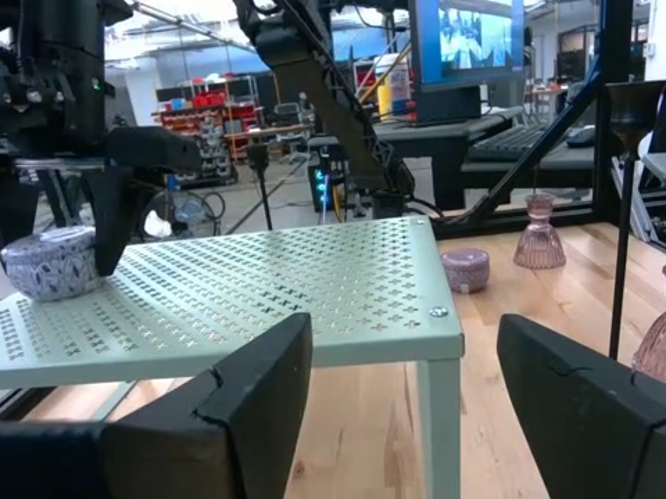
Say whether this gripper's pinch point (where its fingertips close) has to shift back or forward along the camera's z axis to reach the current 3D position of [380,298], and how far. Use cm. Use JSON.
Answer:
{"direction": "forward", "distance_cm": 10.2}

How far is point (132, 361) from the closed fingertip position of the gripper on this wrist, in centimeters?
13.7

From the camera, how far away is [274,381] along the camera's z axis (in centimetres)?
7.7

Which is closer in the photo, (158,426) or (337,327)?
(158,426)

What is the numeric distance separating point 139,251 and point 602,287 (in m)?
0.45

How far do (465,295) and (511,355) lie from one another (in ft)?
1.42

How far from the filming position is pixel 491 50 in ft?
3.55

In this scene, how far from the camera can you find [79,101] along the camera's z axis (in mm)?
295

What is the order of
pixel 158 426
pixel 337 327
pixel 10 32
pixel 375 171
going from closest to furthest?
pixel 158 426 < pixel 337 327 < pixel 10 32 < pixel 375 171

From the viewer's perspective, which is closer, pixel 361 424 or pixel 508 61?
pixel 361 424

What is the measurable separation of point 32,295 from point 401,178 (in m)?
0.54

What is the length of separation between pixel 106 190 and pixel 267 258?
11.5cm

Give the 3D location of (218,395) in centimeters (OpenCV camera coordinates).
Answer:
(-1.7, 2.2, 6.7)

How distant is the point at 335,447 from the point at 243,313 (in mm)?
152

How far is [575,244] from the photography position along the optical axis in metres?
0.58

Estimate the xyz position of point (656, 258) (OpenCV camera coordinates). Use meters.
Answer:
(0.372, 0.010, 0.486)

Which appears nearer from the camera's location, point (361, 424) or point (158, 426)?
point (158, 426)

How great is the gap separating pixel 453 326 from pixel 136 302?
0.17 m

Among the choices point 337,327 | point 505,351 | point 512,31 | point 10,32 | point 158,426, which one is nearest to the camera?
point 158,426

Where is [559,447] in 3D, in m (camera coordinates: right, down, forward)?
(0.040, 0.035, 0.076)

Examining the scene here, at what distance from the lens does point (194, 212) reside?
131.85 inches

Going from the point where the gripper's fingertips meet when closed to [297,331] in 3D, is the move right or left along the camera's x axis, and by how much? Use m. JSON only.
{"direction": "left", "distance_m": 0.025}

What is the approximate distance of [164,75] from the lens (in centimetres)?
375.1

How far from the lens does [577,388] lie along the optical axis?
0.07m

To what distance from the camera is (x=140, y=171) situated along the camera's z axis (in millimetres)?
314

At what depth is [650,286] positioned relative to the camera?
0.44 m

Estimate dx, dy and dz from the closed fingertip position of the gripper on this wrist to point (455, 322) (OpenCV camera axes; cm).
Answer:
(3.1, 0.9, 6.9)
